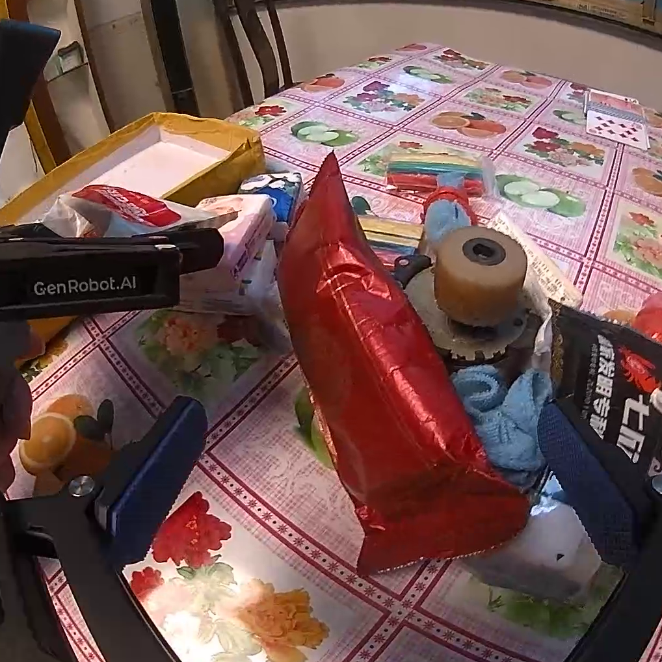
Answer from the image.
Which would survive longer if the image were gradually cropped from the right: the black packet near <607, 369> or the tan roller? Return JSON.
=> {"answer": "the tan roller"}
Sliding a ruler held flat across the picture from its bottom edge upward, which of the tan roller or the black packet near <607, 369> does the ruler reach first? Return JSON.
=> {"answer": "the black packet"}
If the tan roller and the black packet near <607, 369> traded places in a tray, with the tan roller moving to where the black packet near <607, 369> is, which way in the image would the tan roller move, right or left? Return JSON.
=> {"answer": "right"}
